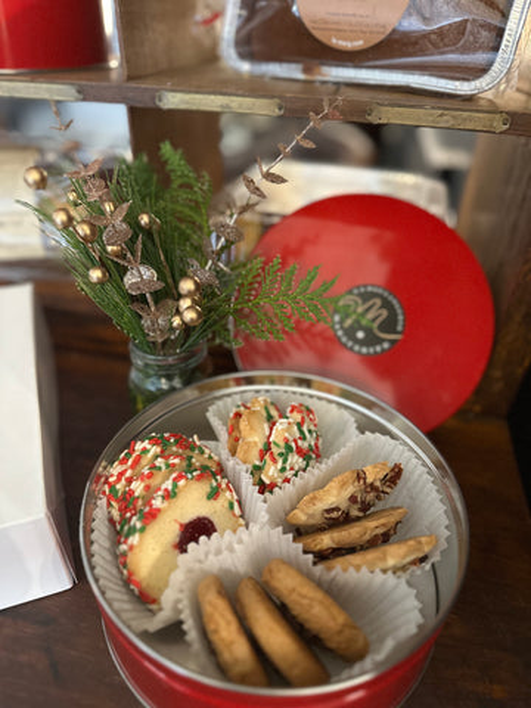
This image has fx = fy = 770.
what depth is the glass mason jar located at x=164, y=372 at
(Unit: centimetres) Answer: 45.0 cm.
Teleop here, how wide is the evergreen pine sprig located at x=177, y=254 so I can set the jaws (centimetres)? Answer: 17.8 cm.
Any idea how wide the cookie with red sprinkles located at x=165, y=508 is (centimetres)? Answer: 6.6 cm.
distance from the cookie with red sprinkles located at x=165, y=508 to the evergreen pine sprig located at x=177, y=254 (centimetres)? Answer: 14.5 cm.
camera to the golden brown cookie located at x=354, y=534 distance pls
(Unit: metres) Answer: 0.373 m.
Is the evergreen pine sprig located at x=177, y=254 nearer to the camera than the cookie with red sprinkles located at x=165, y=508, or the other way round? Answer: The cookie with red sprinkles.
